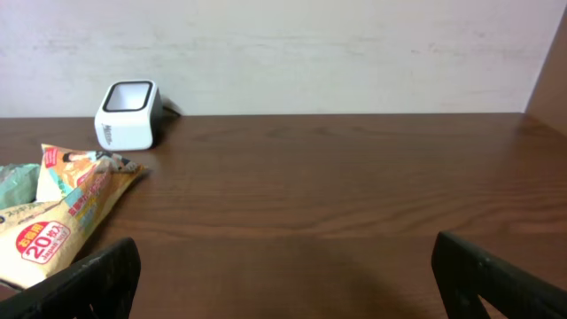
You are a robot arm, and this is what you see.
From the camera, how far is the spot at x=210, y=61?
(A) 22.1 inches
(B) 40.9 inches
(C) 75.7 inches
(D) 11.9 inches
(A)
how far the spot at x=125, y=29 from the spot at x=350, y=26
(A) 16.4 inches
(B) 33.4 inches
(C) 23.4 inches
(A)
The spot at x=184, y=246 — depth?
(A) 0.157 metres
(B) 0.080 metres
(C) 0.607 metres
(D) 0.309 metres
(D)
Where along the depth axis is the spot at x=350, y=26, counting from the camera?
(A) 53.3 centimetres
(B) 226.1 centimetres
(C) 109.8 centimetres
(A)
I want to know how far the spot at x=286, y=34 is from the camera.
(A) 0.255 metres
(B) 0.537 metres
(B)
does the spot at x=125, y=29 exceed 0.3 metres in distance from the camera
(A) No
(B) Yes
(B)
